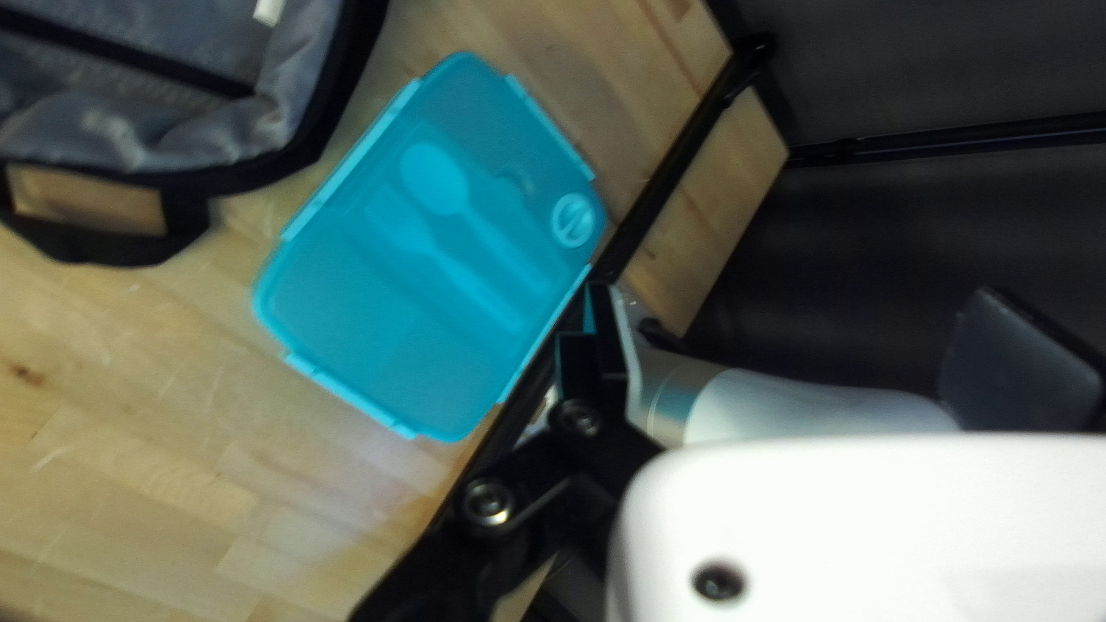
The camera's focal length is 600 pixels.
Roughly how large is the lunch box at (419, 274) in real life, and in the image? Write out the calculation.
Actual size ≈ 24.4 cm
Opposite edges: (339, 396), (533, 101)
Size in pixels = √((533 − 339)² + (396 − 101)²) = 353 px
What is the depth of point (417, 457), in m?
0.50
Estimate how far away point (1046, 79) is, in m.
0.65
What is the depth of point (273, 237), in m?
0.42
